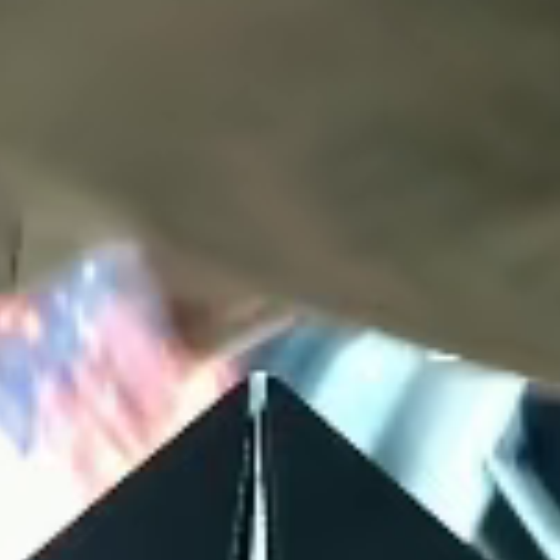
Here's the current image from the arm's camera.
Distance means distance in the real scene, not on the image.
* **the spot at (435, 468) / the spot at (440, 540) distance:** 57.9cm
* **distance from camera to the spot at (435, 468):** 70.3cm
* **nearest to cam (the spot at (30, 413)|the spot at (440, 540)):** The spot at (440, 540)
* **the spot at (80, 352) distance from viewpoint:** 54.2cm
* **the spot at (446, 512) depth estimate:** 69.0cm
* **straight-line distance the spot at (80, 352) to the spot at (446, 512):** 24.0cm
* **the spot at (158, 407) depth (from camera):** 56.8cm
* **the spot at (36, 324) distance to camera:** 52.8cm
